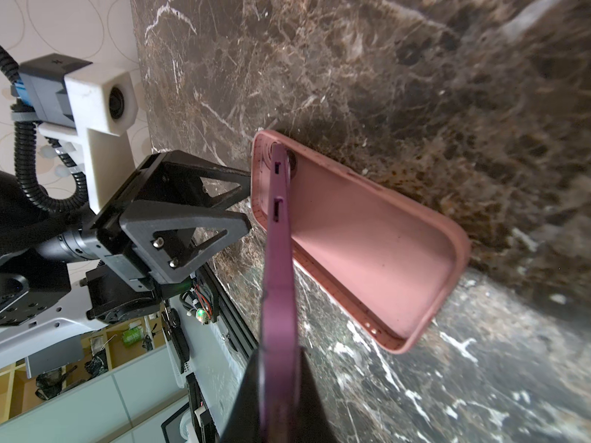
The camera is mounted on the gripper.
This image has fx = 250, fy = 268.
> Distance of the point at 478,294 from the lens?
It's roughly 0.105 m from the lens.
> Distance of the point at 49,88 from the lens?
It's roughly 0.130 m from the lens.
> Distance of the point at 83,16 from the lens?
It's roughly 0.421 m from the lens.
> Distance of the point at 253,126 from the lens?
It's roughly 0.201 m from the lens.
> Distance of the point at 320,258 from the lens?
It's roughly 0.169 m from the lens.
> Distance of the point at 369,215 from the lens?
It's roughly 0.131 m from the lens.
